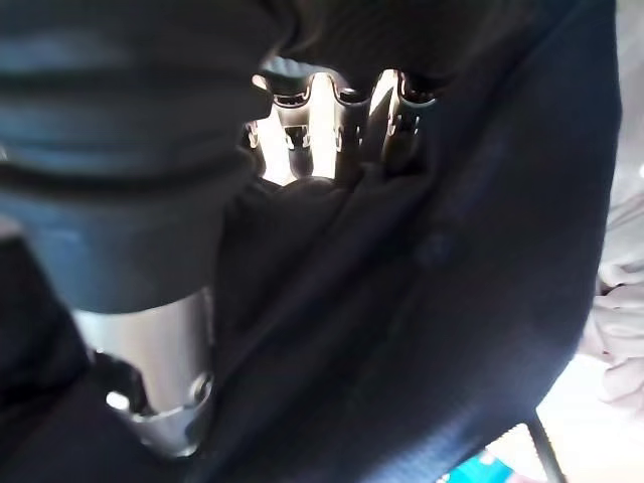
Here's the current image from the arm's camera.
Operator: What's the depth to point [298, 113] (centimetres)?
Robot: about 11.6 centimetres
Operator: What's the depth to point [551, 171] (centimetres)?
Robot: about 11.3 centimetres
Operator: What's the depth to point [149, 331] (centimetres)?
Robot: about 7.1 centimetres
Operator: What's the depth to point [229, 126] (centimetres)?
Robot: about 6.1 centimetres
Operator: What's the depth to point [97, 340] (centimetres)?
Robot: about 7.3 centimetres
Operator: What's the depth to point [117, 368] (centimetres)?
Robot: about 7.6 centimetres
